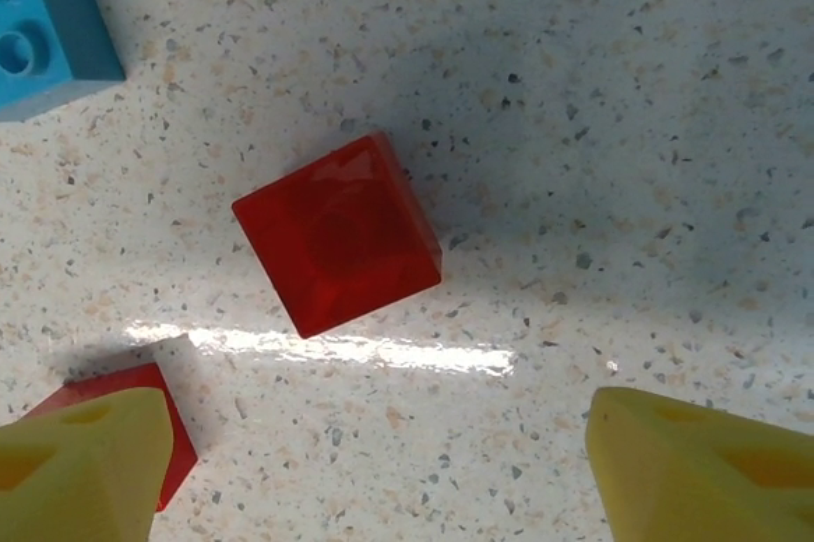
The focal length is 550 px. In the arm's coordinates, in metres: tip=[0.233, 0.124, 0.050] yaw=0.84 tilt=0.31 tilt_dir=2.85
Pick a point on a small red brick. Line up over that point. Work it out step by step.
Small red brick: pixel (337, 232)
Where the gripper would land: (399, 323)
Offset right in the picture ≈ -0.010 m
Offset up in the picture ≈ 0.027 m
Picture right, in the arm's axes = (cos(yaw), sin(yaw)) = (cos(0.84), sin(0.84)) = (0.667, 0.745)
Picture up, in the arm's axes = (-sin(yaw), cos(yaw)) = (-0.745, 0.667)
Move = offset right × picture right + offset up × picture up = -0.010 × (0.667, 0.745) + 0.027 × (-0.745, 0.667) = (-0.027, 0.011) m
New position = tip + move = (0.233, 0.124) + (-0.027, 0.011) = (0.206, 0.135) m
Length of the move = √((-0.027)² + 0.011²) = 0.029 m
Lined up before moving (within 0.02 m)? 0.029 ≥ 0.02, so no
